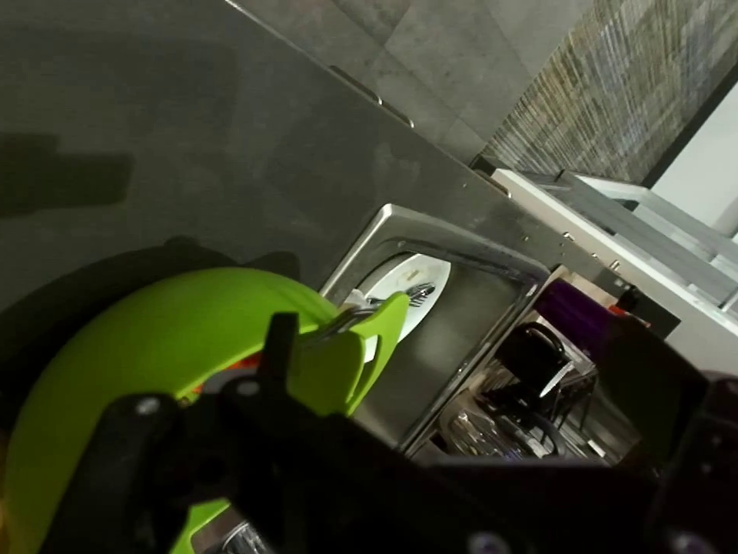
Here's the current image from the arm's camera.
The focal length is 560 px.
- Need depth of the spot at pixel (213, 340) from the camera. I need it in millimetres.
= 222
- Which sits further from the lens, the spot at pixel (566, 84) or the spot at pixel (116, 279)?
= spot at pixel (566, 84)
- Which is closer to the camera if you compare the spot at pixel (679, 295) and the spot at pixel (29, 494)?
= spot at pixel (29, 494)
